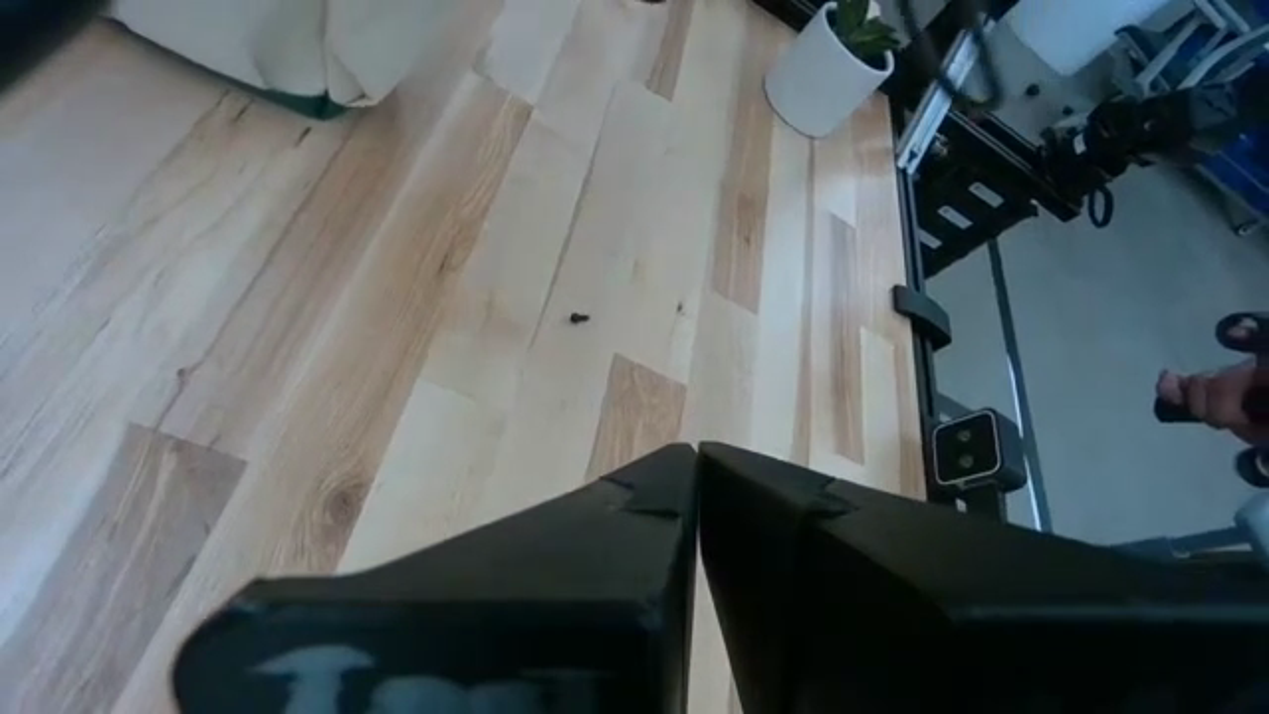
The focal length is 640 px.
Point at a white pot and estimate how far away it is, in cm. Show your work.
Location: (821, 82)
Endpoints: (791, 44), (858, 106)
Apparent size = √((858 − 791)² + (106 − 44)²) = 91 px
Actual size ≈ 7.4 cm
Distance = focal length × actual size ÷ apparent size = 640 × 7.4 ÷ 91 = 52.0 cm
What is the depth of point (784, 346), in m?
0.412
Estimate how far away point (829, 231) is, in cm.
49.5
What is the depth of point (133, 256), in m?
0.249
